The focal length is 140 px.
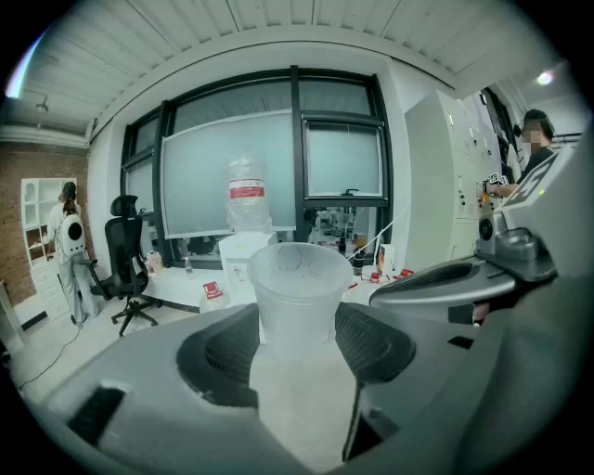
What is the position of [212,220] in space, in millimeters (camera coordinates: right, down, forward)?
(-903, -162, 1354)

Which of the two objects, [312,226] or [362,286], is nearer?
[362,286]

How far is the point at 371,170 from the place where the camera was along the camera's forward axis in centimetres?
126.2

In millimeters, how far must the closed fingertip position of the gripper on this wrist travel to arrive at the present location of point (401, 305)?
71

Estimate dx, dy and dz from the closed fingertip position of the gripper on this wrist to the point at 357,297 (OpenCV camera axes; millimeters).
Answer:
(389, 353, 724)

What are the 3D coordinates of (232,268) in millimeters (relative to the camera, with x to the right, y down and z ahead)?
(-392, 201, 796)

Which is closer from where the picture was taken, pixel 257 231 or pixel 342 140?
pixel 257 231

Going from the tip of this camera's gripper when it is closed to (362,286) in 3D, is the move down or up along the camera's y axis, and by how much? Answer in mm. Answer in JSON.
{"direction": "down", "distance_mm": 315}

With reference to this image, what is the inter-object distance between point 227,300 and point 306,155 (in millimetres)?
1352

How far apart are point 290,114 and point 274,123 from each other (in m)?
0.19

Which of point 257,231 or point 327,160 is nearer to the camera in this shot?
point 257,231

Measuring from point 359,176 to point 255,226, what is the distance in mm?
1121

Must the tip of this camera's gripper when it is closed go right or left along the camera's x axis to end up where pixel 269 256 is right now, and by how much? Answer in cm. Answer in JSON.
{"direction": "left", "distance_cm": 2.8}

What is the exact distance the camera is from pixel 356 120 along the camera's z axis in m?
1.07

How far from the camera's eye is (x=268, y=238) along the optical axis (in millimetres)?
782

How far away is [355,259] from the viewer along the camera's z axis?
119.0 cm

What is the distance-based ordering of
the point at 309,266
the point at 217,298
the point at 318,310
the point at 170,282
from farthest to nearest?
the point at 170,282, the point at 217,298, the point at 309,266, the point at 318,310

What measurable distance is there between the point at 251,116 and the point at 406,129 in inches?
58.13

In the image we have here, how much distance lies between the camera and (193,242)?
1509 millimetres

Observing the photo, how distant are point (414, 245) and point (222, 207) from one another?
1834 millimetres

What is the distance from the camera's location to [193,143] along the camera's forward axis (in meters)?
1.17

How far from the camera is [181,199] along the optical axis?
1301 millimetres

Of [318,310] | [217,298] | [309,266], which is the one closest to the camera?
[318,310]

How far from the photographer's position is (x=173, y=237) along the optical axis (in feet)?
4.54

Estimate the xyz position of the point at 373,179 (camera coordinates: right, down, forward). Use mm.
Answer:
(785, -578, 1282)

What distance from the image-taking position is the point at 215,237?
1469mm

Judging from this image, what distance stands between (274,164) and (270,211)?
0.45m
